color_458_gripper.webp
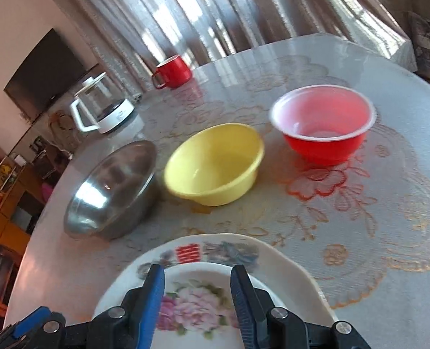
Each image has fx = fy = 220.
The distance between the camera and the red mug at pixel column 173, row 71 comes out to 615 millimetres.
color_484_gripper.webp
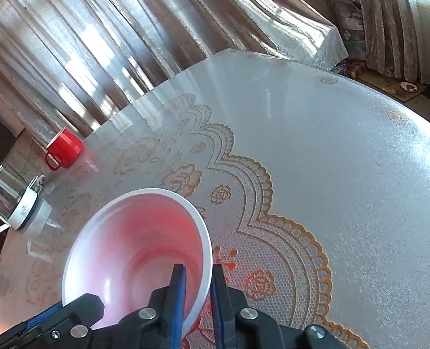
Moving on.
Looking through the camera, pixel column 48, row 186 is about 507 millimetres away.
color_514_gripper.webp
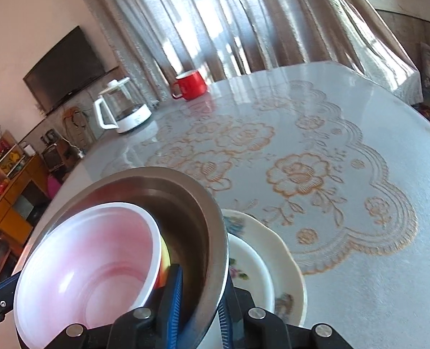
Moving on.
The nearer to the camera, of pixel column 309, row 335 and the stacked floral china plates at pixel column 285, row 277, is pixel column 309, row 335.
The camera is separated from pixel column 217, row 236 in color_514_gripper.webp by 108 millimetres.
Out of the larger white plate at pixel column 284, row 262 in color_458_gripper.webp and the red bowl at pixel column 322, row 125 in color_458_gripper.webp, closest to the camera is the larger white plate.
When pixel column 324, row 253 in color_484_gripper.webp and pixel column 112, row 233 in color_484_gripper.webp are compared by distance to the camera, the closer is pixel column 324, row 253 in color_484_gripper.webp.
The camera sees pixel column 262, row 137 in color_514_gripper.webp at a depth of 384 millimetres.
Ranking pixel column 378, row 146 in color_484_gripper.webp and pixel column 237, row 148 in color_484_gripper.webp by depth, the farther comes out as pixel column 237, row 148 in color_484_gripper.webp.
